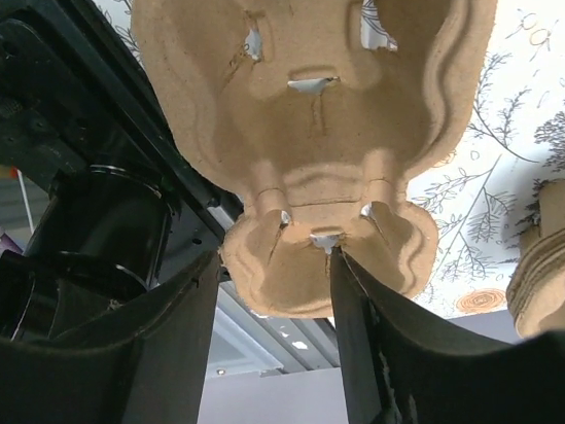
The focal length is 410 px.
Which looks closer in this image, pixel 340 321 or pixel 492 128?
pixel 340 321

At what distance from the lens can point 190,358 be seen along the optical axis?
0.102 m

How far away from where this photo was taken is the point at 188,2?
4.73 inches

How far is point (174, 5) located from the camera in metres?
0.114

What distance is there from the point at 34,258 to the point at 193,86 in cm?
9.4

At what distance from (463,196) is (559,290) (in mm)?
67

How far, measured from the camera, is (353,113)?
167 millimetres

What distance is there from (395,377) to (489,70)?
0.155 meters

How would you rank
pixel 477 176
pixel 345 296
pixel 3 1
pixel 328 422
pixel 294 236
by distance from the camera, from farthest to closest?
pixel 328 422, pixel 294 236, pixel 477 176, pixel 3 1, pixel 345 296

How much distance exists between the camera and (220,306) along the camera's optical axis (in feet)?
1.112

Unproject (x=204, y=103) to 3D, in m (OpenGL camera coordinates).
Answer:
(-0.027, 0.037, -0.138)

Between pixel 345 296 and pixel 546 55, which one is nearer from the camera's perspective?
pixel 345 296

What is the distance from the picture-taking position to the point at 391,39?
16.1 centimetres

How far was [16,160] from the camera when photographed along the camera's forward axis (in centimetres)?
21.0

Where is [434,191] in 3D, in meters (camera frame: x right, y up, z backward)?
(0.086, 0.011, -0.230)

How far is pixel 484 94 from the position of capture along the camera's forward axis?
18.1 centimetres

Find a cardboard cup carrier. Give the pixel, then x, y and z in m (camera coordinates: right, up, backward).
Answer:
(309,107), at (0.011, 0.045, -0.173)

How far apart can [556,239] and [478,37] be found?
11.9 centimetres
